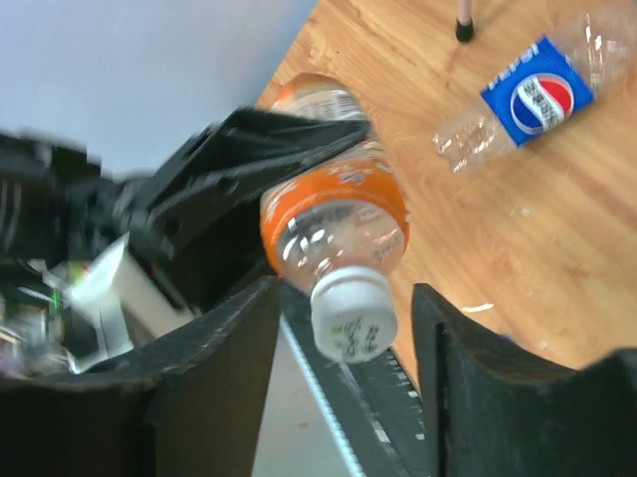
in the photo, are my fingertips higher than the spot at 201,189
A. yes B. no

B

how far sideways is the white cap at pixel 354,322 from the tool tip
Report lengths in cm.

right: 0.4 cm

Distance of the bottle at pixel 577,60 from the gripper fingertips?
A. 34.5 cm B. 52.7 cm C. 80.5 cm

A

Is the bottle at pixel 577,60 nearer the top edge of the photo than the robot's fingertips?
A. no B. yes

B

